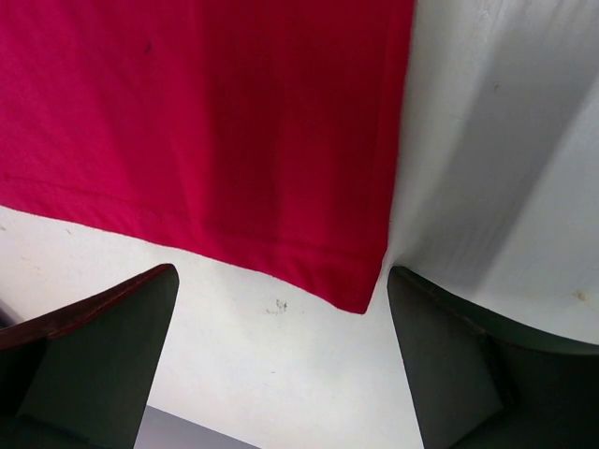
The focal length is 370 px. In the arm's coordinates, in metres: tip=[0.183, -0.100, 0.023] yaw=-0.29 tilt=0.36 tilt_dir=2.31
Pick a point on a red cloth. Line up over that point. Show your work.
Red cloth: pixel (223, 130)
Spot straight below the gripper: (289, 257)
Offset right in the picture ≈ -0.024 m
Offset up in the picture ≈ 0.055 m
Picture right, in the arm's axes = (cos(yaw), sin(yaw)) = (cos(-0.29), sin(-0.29)) = (0.958, -0.286)
Picture up, in the arm's axes = (-sin(yaw), cos(yaw)) = (0.286, 0.958)
Move = offset right * picture right + offset up * picture up = -0.024 * (0.958, -0.286) + 0.055 * (0.286, 0.958) = (-0.007, 0.060) m
Target = tip + move = (0.183, -0.100) + (-0.007, 0.060) = (0.176, -0.040) m
Distance to move = sqrt((-0.007)^2 + 0.060^2) = 0.060 m
Already lined up (within 0.02 m)? 0.060 >= 0.02, so no
